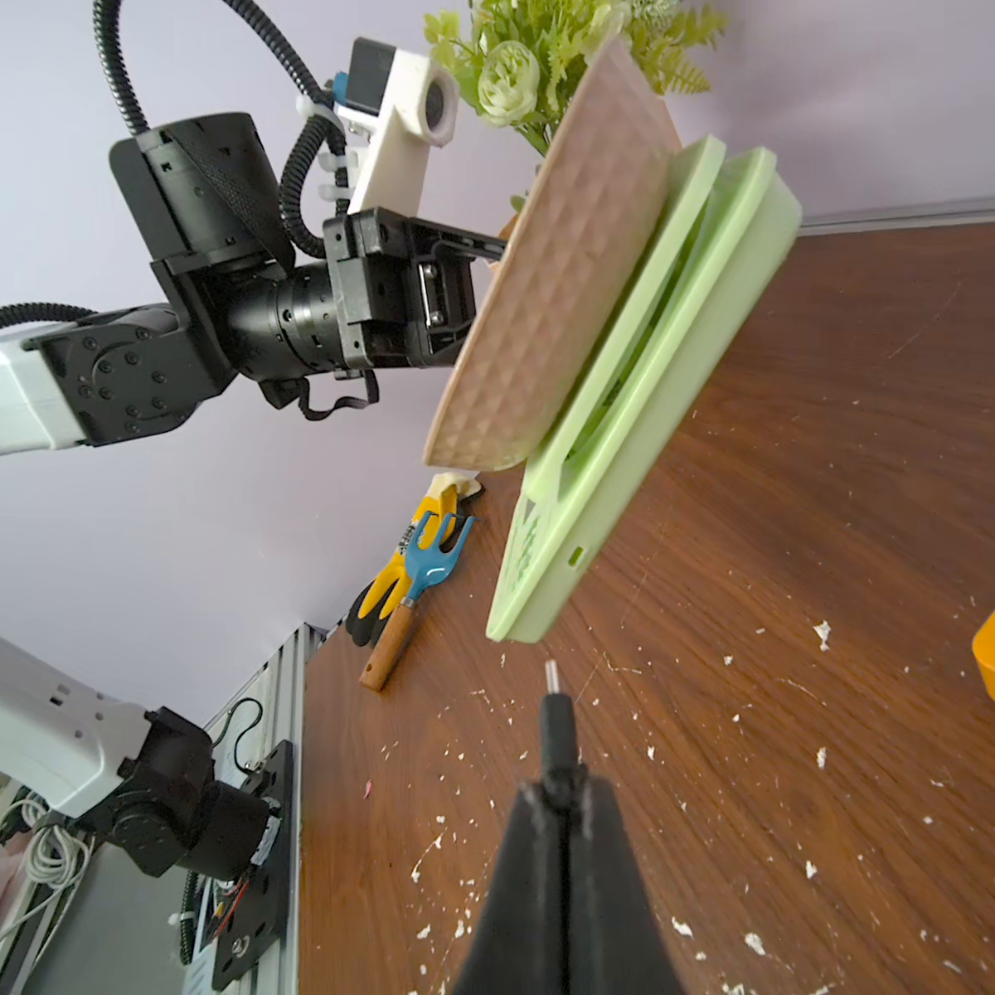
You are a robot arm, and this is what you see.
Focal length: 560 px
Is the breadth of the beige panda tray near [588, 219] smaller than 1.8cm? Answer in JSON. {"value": false}
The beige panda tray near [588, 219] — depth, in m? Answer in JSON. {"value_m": 0.149}
